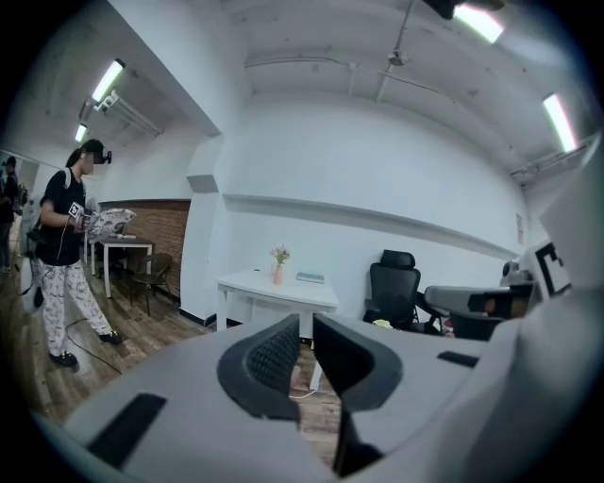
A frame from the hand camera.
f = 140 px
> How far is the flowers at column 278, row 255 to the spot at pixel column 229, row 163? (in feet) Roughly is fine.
Roughly 4 ft.
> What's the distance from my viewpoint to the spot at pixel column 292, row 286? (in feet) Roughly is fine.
3 ft, roughly.
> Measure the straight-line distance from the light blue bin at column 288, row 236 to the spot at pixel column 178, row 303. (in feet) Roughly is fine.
I can't answer that: there isn't a light blue bin in the photo.
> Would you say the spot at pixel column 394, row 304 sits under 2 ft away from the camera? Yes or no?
no
